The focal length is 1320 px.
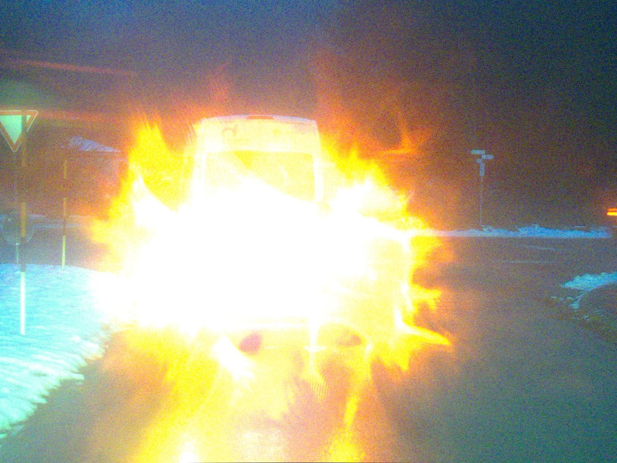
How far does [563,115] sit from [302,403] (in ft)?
159

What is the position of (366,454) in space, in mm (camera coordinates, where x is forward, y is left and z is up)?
(7997, -347, -1338)

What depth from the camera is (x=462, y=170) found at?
60.9 metres

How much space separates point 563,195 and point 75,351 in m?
37.8

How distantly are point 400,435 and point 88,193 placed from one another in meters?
15.5

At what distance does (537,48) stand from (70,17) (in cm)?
3685

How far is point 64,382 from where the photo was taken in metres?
10.4

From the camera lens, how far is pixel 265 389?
1092cm

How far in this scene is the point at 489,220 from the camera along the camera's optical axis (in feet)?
154

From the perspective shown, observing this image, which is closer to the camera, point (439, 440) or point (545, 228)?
point (439, 440)

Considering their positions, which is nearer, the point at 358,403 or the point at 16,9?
the point at 358,403

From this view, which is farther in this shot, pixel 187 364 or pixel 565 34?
pixel 565 34

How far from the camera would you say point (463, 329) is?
52.0 ft

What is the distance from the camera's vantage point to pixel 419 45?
58850 mm

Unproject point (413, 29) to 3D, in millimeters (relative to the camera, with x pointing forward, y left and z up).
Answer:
(61055, -4863, 9283)

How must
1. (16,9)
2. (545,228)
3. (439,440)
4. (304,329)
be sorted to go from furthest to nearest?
(545,228) > (16,9) > (304,329) > (439,440)

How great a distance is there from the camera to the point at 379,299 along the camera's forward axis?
1129 centimetres

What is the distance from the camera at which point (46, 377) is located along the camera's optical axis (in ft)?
34.2

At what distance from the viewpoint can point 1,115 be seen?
23218 mm

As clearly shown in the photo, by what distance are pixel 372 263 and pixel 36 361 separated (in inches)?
114

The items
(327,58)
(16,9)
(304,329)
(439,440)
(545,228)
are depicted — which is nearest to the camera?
(439,440)

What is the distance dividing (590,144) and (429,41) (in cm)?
842

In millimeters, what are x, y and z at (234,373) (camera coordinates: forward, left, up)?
(11121, 624, -1189)
